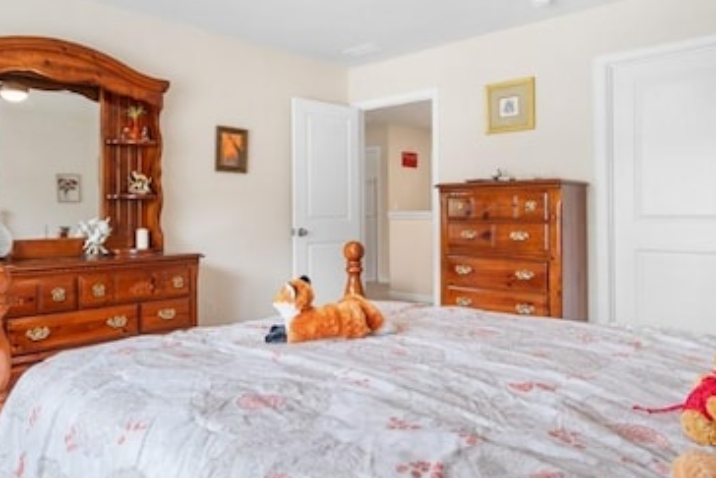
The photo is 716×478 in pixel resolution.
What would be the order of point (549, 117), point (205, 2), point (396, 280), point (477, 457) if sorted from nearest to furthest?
point (477, 457), point (205, 2), point (549, 117), point (396, 280)

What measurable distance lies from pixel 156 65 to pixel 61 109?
0.76 m

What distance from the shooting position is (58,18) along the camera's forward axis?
3.20m

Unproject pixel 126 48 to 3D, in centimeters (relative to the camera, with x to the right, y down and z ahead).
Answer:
(-154, -127, 355)

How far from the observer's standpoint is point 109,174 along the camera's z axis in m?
3.46

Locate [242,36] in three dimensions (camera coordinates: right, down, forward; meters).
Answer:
(-0.87, -1.52, 4.11)

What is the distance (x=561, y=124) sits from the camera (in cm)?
398

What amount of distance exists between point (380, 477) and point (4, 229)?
2.94 meters

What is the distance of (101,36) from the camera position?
3.41 m

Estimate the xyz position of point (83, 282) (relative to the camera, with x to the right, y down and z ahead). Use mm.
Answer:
(-1464, 228, 2890)

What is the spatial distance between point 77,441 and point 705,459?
1.09 metres

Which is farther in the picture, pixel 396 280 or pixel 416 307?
pixel 396 280

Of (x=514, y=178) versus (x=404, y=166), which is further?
(x=404, y=166)

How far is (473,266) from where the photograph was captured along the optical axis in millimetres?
3829

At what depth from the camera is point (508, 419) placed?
3.79 feet

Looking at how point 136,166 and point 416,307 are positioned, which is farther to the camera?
point 136,166

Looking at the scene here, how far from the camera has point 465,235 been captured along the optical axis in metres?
3.87

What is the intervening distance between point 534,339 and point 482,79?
114 inches

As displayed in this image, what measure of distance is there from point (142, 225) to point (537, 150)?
2737mm

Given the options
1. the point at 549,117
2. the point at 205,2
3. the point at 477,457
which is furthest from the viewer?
the point at 549,117

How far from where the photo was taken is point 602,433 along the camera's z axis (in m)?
1.09

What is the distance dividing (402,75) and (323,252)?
5.32ft

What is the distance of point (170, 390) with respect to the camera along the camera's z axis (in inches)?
46.5
